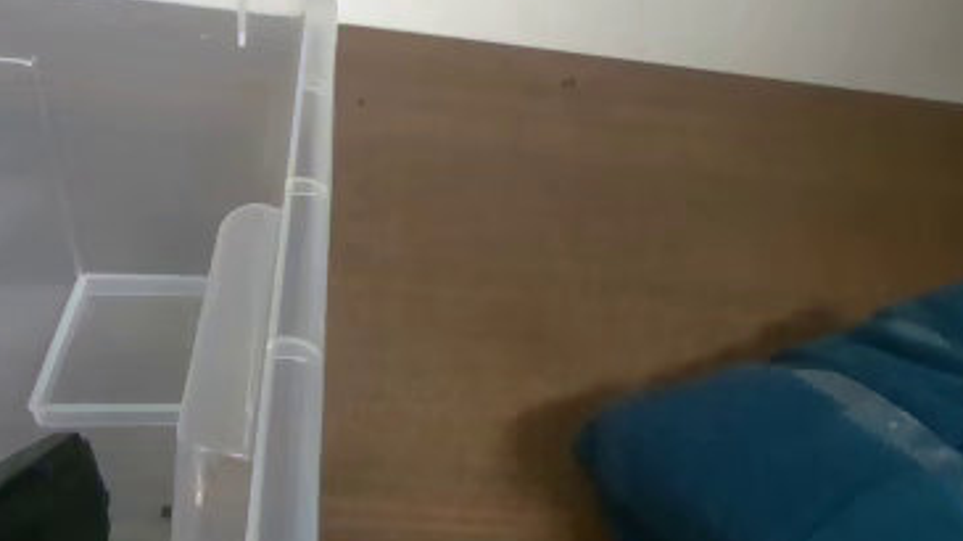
> Along the approach direction, how far is the folded blue garment at x=914, y=484 past the fingertips? Answer in centimetres.
8.8 cm.
> How far should the hand move laterally to line up with the folded blue garment at x=914, y=484? Answer in centimetres.
Right: 10.0 cm.
